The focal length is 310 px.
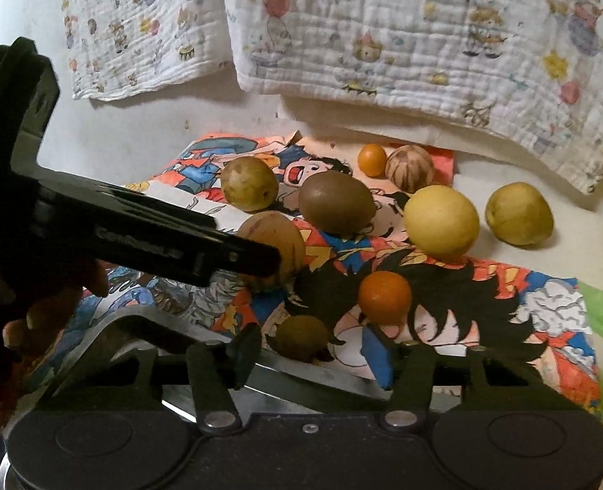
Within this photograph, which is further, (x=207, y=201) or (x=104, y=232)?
(x=207, y=201)

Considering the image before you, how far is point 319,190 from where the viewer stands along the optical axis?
246 mm

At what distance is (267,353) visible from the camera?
169 mm

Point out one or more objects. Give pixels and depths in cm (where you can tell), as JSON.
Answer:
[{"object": "yellow-green fruit", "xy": [519, 213], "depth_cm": 20.4}, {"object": "small brown fruit", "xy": [301, 337], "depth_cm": 16.8}, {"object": "striped melon", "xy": [283, 239]}]

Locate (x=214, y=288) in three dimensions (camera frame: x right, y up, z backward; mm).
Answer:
(-65, -33, -226)

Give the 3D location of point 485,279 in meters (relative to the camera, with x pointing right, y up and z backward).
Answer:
(0.138, -0.025, -0.203)

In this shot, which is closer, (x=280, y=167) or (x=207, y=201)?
(x=207, y=201)

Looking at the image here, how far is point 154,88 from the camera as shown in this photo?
428 millimetres

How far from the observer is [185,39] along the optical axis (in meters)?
0.33

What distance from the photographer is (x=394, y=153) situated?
0.971ft

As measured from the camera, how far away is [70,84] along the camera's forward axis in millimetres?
530

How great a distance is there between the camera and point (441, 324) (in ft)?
0.59

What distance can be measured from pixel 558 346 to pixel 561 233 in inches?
5.87

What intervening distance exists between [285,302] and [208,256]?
96 mm

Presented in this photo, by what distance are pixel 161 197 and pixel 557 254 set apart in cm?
42.1

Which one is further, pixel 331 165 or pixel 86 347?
pixel 331 165

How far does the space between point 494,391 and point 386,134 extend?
31.8 cm

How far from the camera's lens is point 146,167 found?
596 mm
